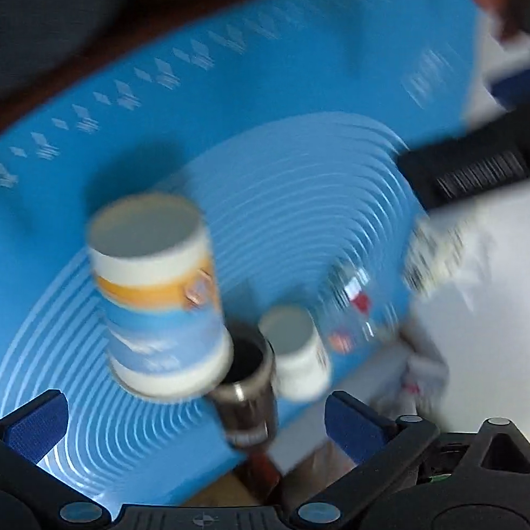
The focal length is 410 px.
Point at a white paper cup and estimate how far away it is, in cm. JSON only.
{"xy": [149, 245], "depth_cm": 15.8}
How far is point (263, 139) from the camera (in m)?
0.220
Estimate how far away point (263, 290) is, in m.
0.344
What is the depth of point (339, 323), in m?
0.345
